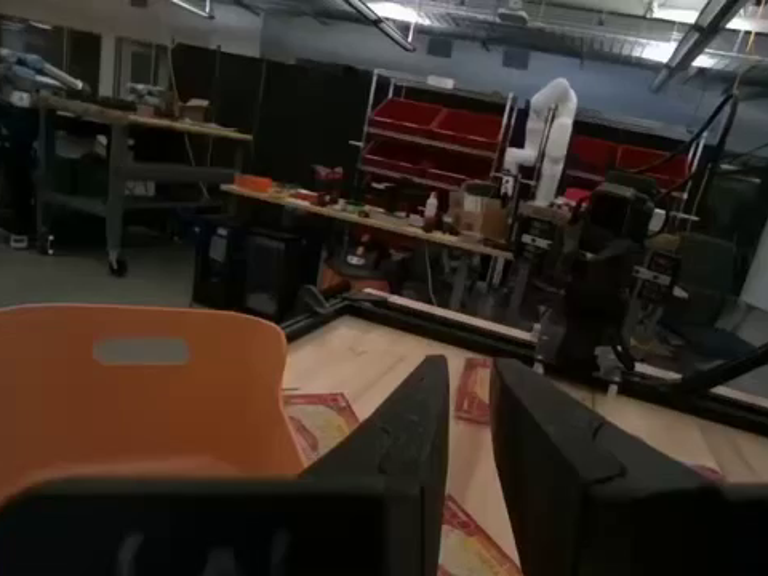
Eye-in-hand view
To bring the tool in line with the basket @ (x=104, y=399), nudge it left.
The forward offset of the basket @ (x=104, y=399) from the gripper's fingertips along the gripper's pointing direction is 20 centimetres.
